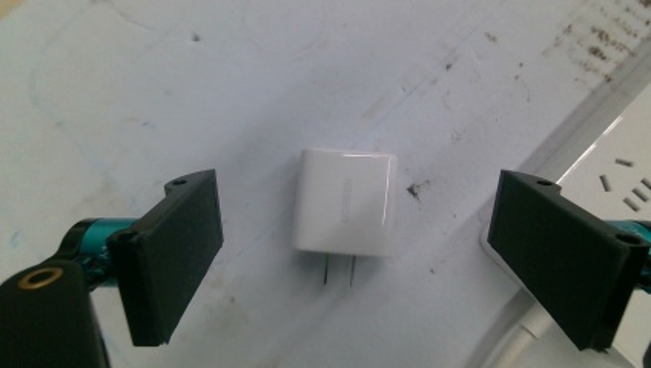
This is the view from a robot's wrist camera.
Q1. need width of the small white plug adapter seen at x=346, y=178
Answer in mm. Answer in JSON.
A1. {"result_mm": 45}

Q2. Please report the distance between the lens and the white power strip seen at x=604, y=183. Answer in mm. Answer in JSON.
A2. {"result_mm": 149}

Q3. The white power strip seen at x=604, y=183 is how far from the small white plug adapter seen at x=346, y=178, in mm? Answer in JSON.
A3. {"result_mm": 116}

